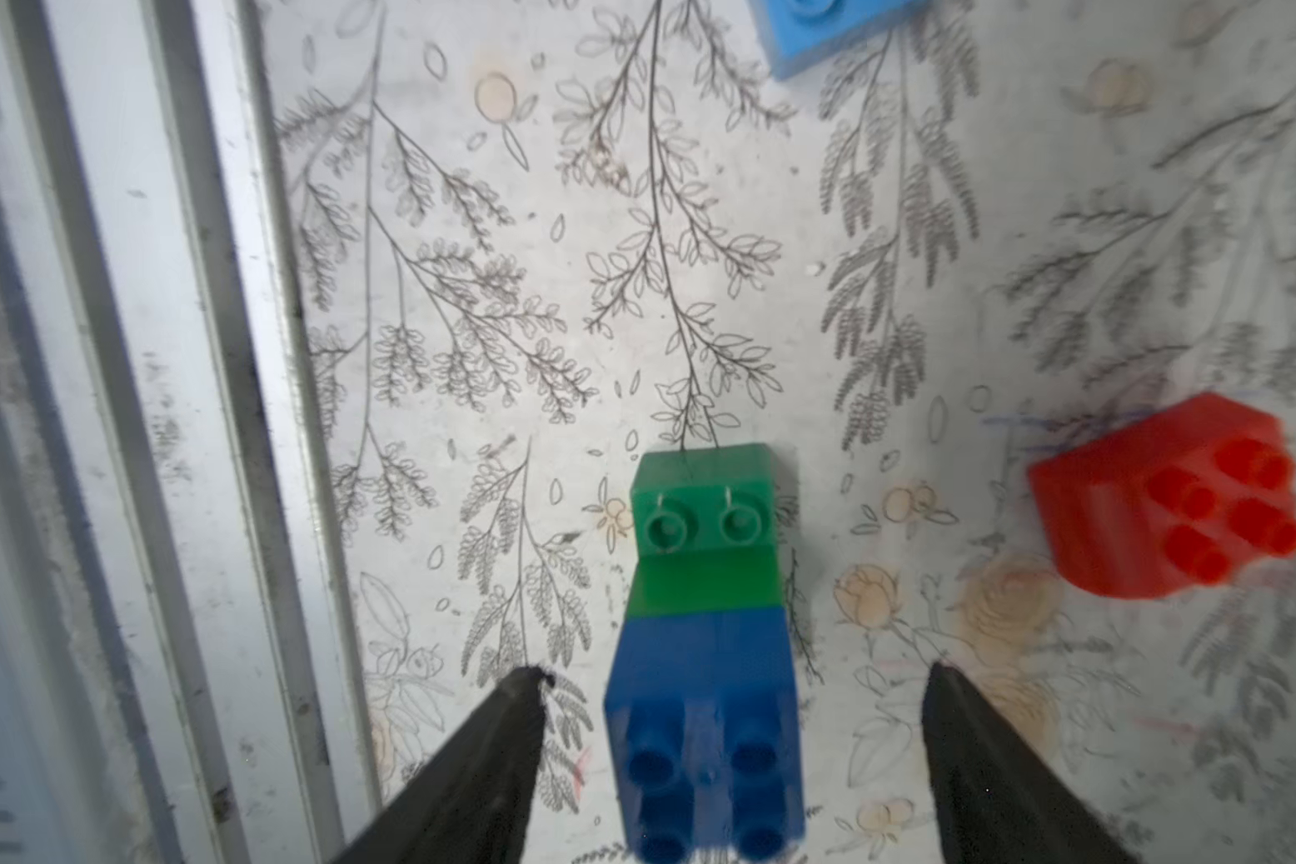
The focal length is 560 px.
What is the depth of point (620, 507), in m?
0.145
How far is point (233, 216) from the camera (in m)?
0.125
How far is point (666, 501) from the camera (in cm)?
12.0
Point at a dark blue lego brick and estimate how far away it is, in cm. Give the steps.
Location: (704, 734)
Endpoints: (610, 746), (798, 731)
Apparent span = sqrt((798 - 610)**2 + (746 - 731)**2) = 189 px
Physical span ~ 3.0 cm
Depth = focal length * physical span / apparent span = 560 * 3.0 / 189 = 8.9 cm
